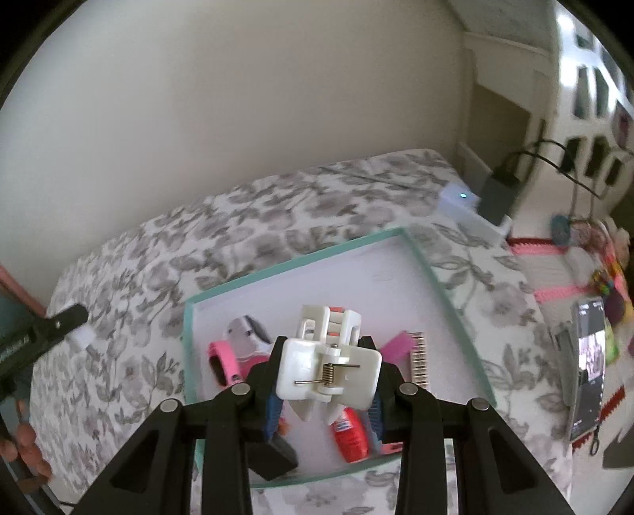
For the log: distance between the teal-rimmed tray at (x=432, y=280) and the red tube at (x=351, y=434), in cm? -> 18.0 centimetres
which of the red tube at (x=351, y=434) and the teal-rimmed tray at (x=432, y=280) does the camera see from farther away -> the teal-rimmed tray
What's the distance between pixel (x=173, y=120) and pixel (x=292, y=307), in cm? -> 44.5 centimetres
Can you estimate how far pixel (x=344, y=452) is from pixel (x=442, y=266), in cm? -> 23.9 centimetres
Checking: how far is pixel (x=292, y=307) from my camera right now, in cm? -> 28.4 centimetres
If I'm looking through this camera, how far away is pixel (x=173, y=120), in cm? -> 34.6 centimetres
